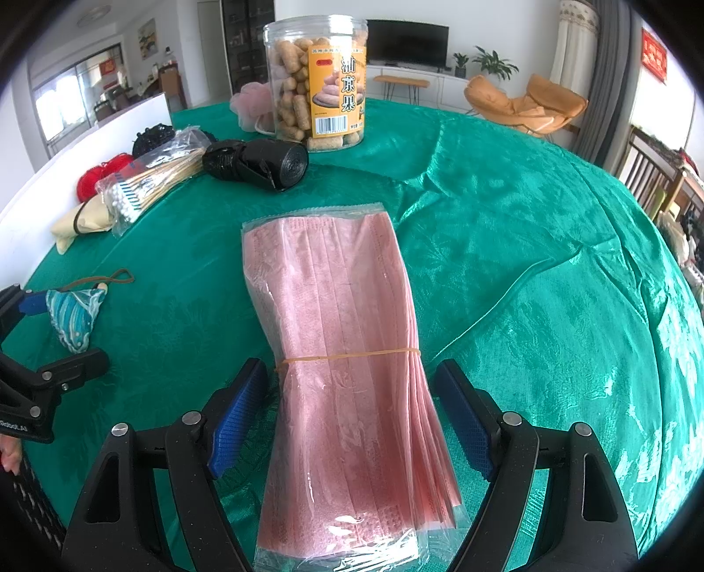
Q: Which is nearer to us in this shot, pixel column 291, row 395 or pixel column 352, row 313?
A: pixel column 291, row 395
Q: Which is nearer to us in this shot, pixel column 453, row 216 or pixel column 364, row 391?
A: pixel column 364, row 391
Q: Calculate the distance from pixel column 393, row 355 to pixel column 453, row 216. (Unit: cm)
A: approximately 12.7 cm
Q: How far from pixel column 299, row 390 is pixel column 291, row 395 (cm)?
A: approximately 0.4 cm
